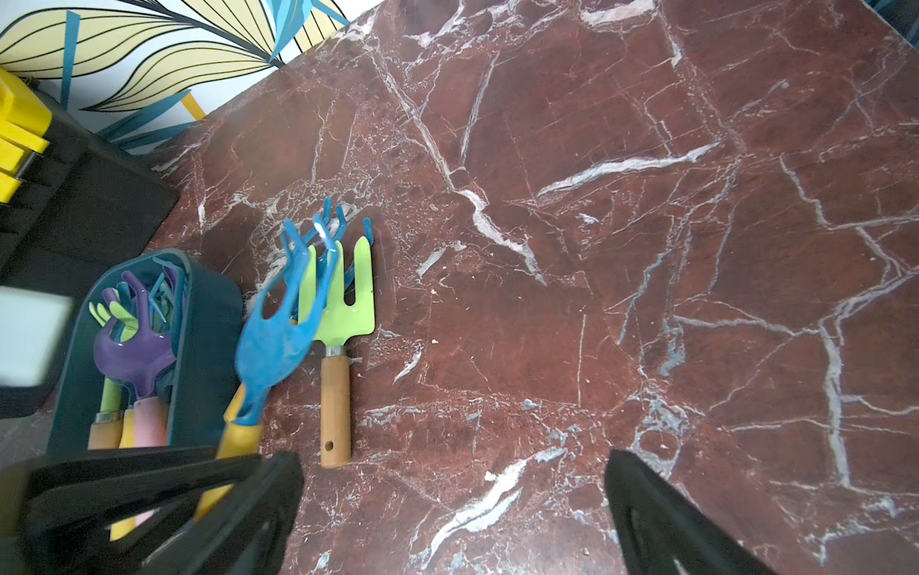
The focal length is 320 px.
[request] If the photo were flipped vertically, which side would the storage box seen at (214, 319) be on, right or left?
[reply] left
[request] Which way would a fan aimed from the green hand fork seen at (347, 308) at the purple rake seen at (133, 343) push the air, left or right as seen by the camera?
[reply] left
[request] To slide the purple rake seen at (133, 343) away from the green hand fork seen at (347, 308), which way do I push it, left or right, from the camera's view?
[reply] left
